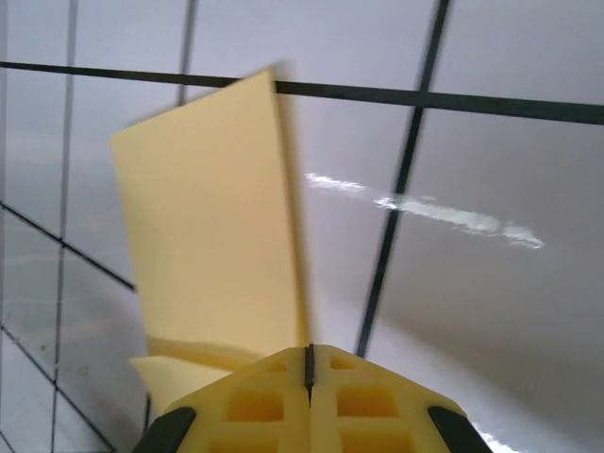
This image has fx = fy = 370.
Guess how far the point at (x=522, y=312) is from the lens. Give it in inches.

3.5 in

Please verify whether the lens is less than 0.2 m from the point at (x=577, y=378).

yes

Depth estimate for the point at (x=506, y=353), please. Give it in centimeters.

9.1 cm

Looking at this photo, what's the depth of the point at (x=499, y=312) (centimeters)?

9.1 cm

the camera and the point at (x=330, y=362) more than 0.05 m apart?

yes

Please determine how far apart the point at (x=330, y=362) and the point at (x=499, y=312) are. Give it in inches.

1.7 in

